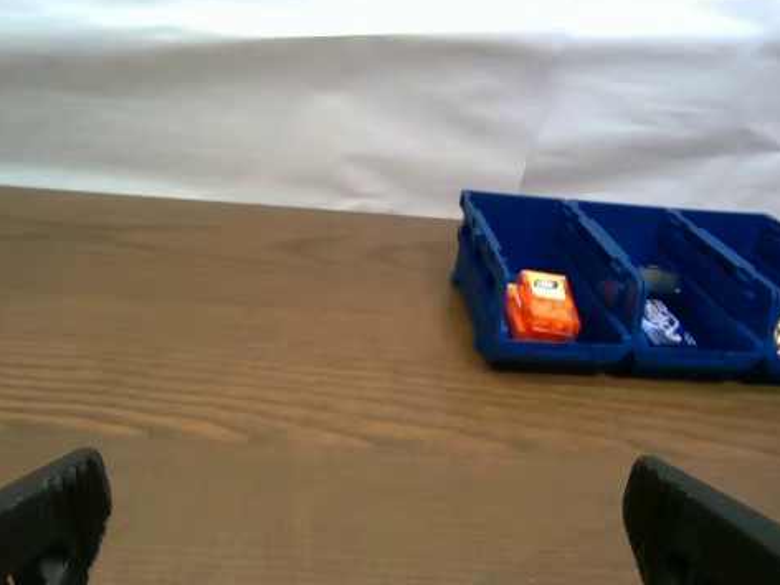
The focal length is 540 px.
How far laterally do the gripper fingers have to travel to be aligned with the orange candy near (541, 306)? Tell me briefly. It comes to 119 millimetres right.
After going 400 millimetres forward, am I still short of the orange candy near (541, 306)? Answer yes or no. No.
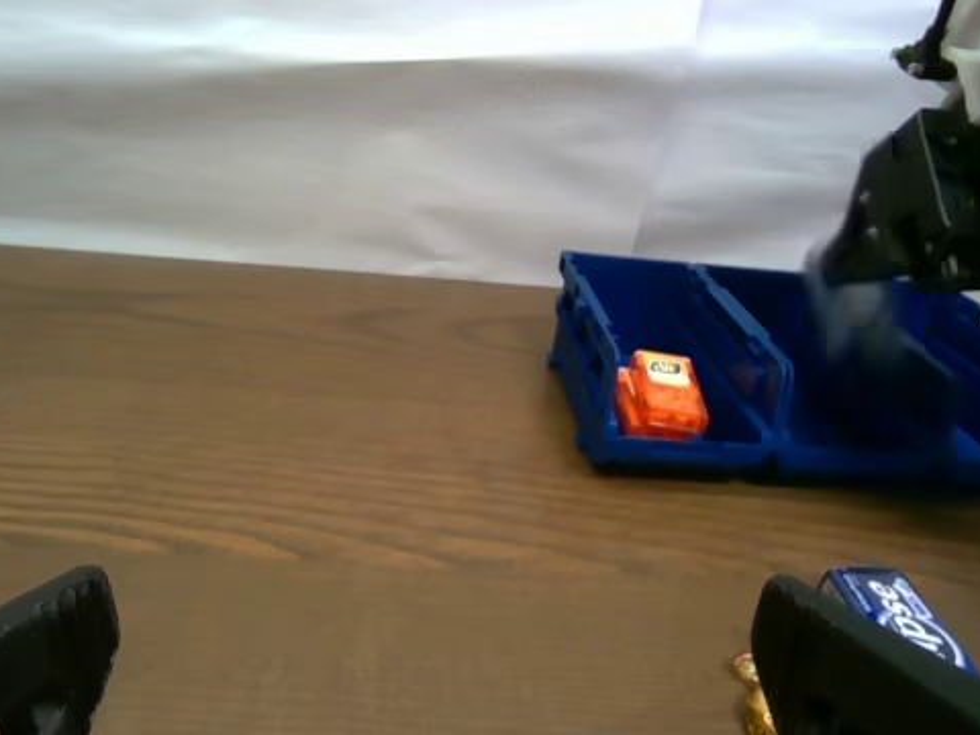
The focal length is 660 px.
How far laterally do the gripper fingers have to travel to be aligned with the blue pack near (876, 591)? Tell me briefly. It comes to 198 millimetres right.
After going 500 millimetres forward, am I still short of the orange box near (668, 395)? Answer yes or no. No.
